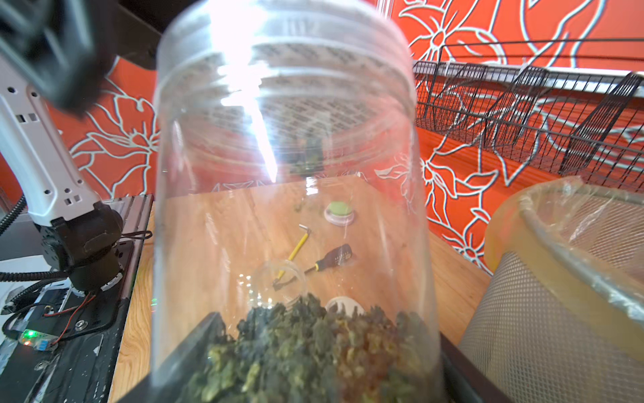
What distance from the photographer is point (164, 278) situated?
113 millimetres

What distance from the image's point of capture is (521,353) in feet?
0.680

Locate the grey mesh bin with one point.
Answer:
(556, 297)

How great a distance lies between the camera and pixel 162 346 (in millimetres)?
74

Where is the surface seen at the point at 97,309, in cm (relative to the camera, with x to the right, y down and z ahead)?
(-36.0, 17.3, 37.1)

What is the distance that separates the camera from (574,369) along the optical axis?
0.170 m

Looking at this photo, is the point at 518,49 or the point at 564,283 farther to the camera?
the point at 518,49

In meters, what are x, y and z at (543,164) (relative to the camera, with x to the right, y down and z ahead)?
(0.450, -0.060, 0.443)

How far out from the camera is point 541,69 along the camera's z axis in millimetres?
405

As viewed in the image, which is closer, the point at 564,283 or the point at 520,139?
the point at 564,283

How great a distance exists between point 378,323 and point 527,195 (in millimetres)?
211

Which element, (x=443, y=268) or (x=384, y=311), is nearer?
(x=384, y=311)

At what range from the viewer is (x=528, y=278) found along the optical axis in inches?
7.78

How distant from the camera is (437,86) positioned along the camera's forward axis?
1.983ft

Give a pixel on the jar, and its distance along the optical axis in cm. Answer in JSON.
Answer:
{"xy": [288, 174], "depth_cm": 13.4}

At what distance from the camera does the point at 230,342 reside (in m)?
0.076

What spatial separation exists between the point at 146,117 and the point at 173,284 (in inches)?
25.96

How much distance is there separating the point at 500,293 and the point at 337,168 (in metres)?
0.225

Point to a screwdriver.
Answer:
(334,258)

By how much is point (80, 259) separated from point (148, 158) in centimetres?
36.2
